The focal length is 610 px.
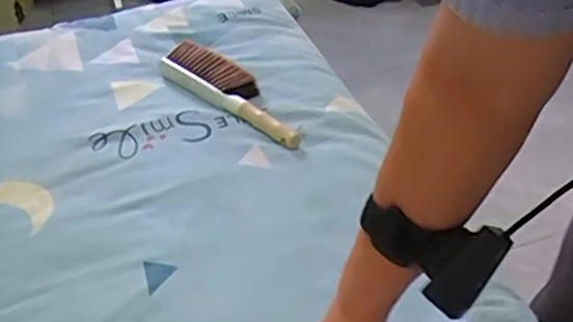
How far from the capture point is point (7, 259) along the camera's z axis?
0.81m

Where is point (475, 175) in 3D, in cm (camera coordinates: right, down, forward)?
(12.8, 0.9, 41.6)

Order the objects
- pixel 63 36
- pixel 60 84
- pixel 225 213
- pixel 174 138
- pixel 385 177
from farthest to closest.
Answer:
pixel 63 36 → pixel 60 84 → pixel 174 138 → pixel 225 213 → pixel 385 177

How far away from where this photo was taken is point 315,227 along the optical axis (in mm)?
817

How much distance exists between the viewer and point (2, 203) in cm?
89.9

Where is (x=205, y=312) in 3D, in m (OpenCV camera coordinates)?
(-0.095, 0.176, 0.717)

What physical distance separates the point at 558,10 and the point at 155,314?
1.834 feet

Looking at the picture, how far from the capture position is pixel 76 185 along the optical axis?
2.998ft

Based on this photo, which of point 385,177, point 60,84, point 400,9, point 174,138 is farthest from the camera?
point 400,9

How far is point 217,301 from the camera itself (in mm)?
729

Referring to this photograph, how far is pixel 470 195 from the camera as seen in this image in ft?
1.41

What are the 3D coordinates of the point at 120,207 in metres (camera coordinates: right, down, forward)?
(-0.235, 0.065, 0.871)

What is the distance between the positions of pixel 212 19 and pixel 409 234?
0.95 metres

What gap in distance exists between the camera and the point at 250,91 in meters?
1.06

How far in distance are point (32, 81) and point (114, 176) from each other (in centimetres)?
37.3

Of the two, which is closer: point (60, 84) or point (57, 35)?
point (60, 84)

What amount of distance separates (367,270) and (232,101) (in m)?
0.60

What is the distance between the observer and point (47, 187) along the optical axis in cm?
91.8

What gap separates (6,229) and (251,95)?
0.44 metres

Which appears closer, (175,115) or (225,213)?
(225,213)

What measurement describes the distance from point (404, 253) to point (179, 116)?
2.127ft

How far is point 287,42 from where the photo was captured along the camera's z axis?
121.4 centimetres

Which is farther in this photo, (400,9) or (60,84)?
(400,9)
